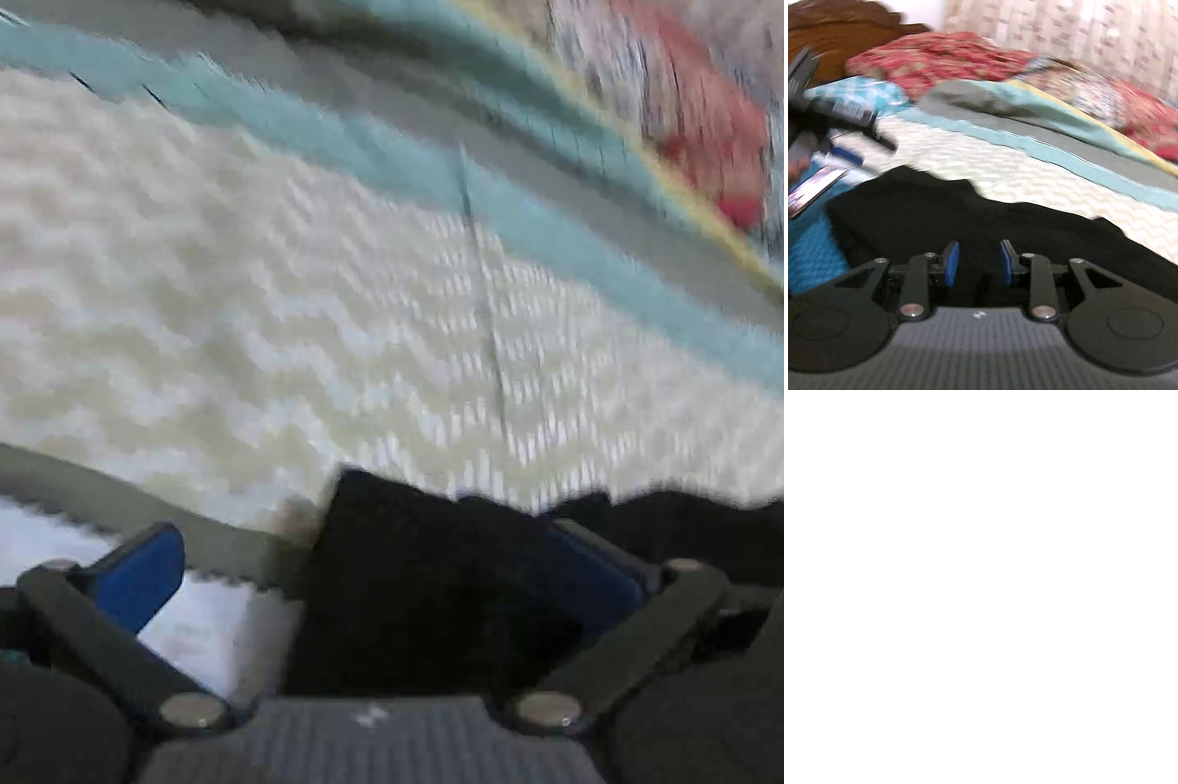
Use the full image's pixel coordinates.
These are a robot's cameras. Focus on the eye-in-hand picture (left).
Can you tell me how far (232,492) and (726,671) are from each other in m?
0.169

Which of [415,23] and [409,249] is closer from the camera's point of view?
[409,249]

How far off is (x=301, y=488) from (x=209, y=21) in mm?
446

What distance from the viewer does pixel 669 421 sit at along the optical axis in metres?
0.377

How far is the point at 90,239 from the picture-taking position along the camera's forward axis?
247mm

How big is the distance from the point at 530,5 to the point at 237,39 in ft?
0.973

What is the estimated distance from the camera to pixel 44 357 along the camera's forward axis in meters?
0.201

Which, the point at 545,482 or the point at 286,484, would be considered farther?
the point at 545,482

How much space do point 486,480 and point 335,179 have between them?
219 millimetres

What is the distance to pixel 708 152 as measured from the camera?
0.607 metres

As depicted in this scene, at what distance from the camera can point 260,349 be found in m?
0.244

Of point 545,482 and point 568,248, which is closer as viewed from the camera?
point 545,482

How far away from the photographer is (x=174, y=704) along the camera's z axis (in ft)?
0.205

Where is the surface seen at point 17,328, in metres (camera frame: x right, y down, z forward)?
(-0.144, -0.024, 0.202)

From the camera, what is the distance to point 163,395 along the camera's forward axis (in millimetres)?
214

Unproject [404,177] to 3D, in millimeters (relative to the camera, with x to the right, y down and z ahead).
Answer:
(9, -149, 405)

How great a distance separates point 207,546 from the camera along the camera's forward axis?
0.610 ft

